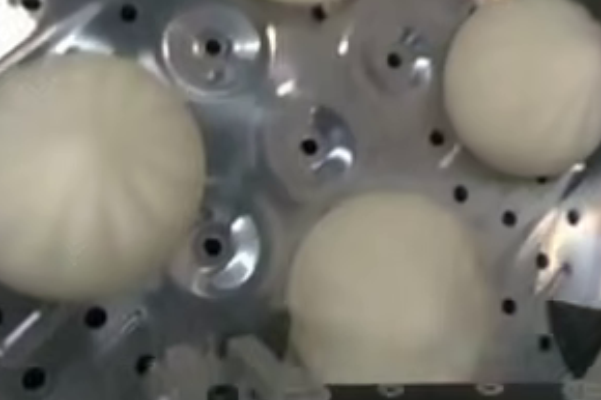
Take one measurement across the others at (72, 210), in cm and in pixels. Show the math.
Real span: about 7.2 cm
Endpoints: (72, 54), (72, 301)
Span in the image = 301 - 54 = 247 px
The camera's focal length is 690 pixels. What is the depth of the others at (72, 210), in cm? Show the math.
Distance = focal length * real span / span in the image = 690 * 7.2 / 247 = 20.1 cm
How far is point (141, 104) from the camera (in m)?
0.198
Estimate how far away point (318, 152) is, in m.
0.257
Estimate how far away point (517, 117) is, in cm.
24.8
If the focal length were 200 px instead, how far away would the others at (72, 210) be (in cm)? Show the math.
Distance = focal length * real span / span in the image = 200 * 7.2 / 247 = 5.8 cm
